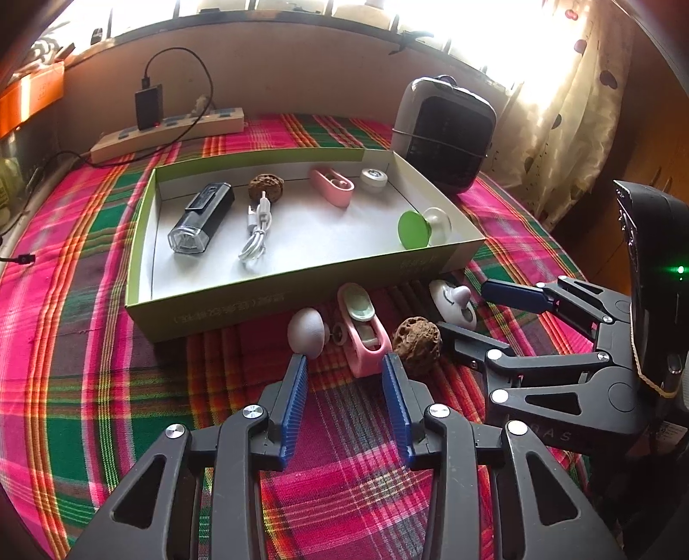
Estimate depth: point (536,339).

7.1 inches

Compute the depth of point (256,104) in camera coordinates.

15.0 inches

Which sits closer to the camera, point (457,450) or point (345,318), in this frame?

point (457,450)

